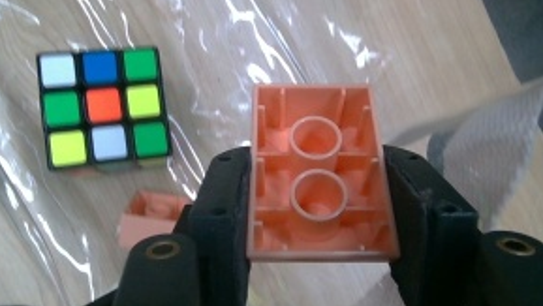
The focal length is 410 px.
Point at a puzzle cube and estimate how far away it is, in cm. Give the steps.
Position in the image: (104, 107)
Edge pixels: (42, 113), (164, 105)
Size in pixels = sqrt((164 - 42)^2 + (113 - 105)^2) = 122 px
Physical size ≈ 5.4 cm
Depth = focal length * physical size / size in pixels = 410 * 5.4 / 122 = 18.1 cm
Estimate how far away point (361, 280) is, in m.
0.274
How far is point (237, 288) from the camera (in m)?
0.074
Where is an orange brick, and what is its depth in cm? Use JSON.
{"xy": [316, 175], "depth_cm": 9.2}
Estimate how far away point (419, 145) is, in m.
0.300
